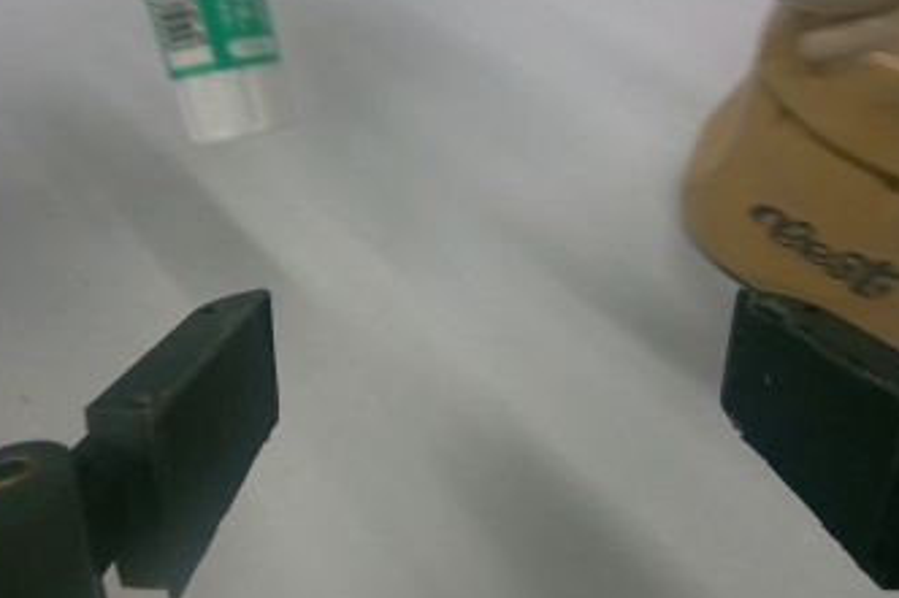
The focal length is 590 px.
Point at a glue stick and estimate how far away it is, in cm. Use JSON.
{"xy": [204, 1], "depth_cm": 11.3}
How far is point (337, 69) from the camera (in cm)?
23.2
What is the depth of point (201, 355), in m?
0.07
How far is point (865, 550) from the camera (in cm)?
6.9
